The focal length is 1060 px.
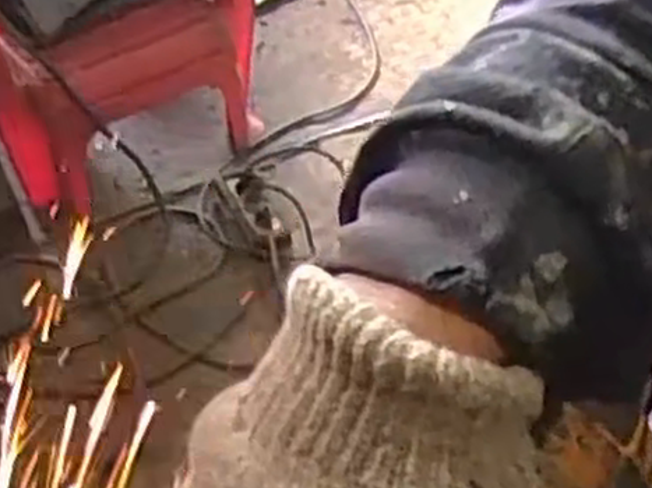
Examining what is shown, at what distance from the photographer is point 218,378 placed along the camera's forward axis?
1.367 metres

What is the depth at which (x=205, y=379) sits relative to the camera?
1.346m

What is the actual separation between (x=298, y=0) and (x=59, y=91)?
53.9cm

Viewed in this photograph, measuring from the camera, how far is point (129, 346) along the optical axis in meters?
1.341

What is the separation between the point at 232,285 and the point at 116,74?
0.323 meters

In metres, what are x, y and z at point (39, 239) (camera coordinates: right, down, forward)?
(-0.395, -0.007, 1.457)

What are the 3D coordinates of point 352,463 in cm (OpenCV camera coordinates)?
(0.5, 4.4, 21.0)

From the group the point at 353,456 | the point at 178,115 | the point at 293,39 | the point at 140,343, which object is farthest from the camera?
the point at 293,39

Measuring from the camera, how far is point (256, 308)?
54.95 inches

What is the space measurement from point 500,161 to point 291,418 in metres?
0.072

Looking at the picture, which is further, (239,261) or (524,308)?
(239,261)

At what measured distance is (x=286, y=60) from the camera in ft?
5.477

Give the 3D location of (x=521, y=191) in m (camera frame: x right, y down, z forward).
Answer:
(0.042, -0.011, 0.229)

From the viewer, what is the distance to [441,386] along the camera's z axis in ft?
0.689

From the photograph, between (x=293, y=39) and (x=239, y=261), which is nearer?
(x=239, y=261)

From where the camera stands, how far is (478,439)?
21.4cm

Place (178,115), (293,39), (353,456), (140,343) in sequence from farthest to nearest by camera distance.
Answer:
(293,39) > (178,115) > (140,343) > (353,456)

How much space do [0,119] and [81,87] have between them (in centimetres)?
11.1

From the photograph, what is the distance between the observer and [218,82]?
5.033ft

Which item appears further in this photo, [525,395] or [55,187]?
[55,187]

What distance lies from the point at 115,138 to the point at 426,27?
1.931 ft

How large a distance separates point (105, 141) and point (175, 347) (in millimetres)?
302

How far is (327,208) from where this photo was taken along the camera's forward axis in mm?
1504
